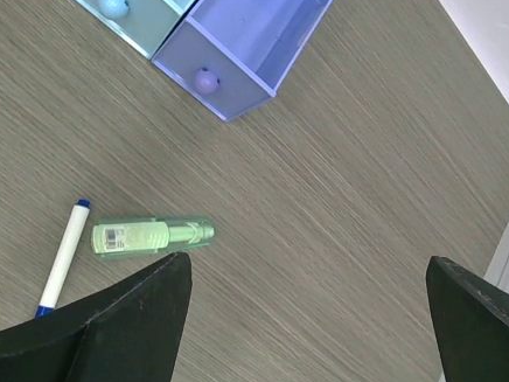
> 1.3 centimeters of clearance, enough for the small green-white bottle? Return a boolean.
false
> Compare the depth of the purple-blue bin and the small green-white bottle; which is closer to the camera? Reply in plain English.
It's the small green-white bottle.
